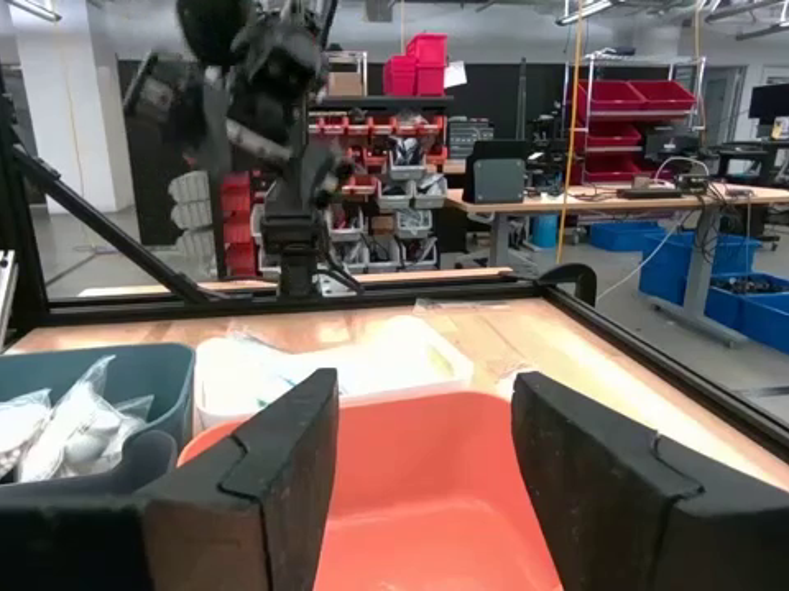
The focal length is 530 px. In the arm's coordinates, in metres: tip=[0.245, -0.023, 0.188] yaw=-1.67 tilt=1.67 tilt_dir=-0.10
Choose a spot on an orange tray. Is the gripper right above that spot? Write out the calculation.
Orange tray: pixel (416, 476)
Where the gripper would land: below the picture
Offset right in the picture ~ 0.019 m
Offset up in the picture ~ 0.232 m
Picture right, in the arm's axes = (cos(yaw), sin(yaw)) = (cos(-1.67), sin(-1.67)) = (-0.099, -0.995)
Picture up, in the arm's axes = (-sin(yaw), cos(yaw)) = (0.995, -0.099)
Move = offset right * picture right + offset up * picture up = 0.019 * (-0.099, -0.995) + 0.232 * (0.995, -0.099) = (0.229, -0.042) m
Goal = tip + move = (0.245, -0.023) + (0.229, -0.042) = (0.474, -0.065) m
Distance to move = sqrt(0.229**2 + (-0.042)**2) = 0.233 m
Lined up (within 0.02 m)? 0.233 >= 0.02, so no
